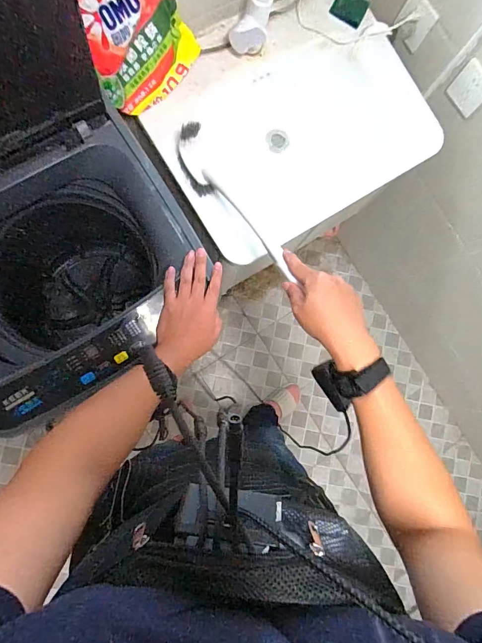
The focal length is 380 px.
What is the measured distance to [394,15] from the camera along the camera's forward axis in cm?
97.6

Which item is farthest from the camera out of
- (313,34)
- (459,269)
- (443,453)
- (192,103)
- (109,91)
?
(443,453)

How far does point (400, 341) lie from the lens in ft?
5.733

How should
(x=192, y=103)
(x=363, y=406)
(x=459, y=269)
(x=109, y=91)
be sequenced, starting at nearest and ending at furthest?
(x=363, y=406) < (x=109, y=91) < (x=192, y=103) < (x=459, y=269)

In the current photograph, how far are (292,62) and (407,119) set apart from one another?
305 mm

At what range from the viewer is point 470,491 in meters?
1.740

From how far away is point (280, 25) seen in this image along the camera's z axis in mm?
908

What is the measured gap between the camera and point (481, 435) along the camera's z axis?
164.3 centimetres

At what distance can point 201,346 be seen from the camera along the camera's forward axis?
660mm

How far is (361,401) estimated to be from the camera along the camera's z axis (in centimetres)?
46.3

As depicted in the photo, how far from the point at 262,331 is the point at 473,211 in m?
0.870

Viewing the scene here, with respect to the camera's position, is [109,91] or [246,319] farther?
[246,319]

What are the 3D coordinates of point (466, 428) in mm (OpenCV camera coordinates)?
(1022, 492, 1688)

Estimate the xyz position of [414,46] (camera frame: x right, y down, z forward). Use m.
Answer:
(0.428, -0.671, 0.991)

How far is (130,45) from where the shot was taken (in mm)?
732

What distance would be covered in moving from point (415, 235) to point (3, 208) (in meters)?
1.320

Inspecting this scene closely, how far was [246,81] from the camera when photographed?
0.904 metres

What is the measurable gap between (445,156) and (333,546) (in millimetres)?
1214

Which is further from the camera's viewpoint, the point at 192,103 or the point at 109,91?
the point at 192,103

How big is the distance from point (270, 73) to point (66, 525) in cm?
98.6

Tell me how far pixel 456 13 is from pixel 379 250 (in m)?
0.829

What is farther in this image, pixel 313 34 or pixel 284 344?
pixel 284 344

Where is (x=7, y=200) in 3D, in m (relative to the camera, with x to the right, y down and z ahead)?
(-0.435, -0.223, 0.722)
